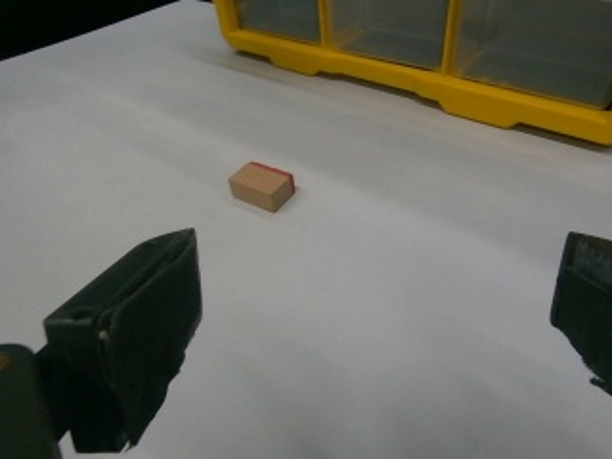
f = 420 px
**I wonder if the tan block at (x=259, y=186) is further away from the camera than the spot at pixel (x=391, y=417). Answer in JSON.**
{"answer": true}

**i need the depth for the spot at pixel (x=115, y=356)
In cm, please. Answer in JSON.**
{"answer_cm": 6.4}

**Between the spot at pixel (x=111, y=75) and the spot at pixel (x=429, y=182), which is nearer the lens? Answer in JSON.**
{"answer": "spot at pixel (x=429, y=182)"}

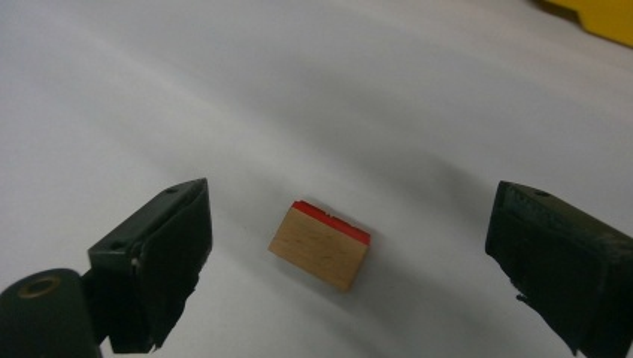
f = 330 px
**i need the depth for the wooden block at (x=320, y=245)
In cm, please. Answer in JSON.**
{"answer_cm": 13.0}

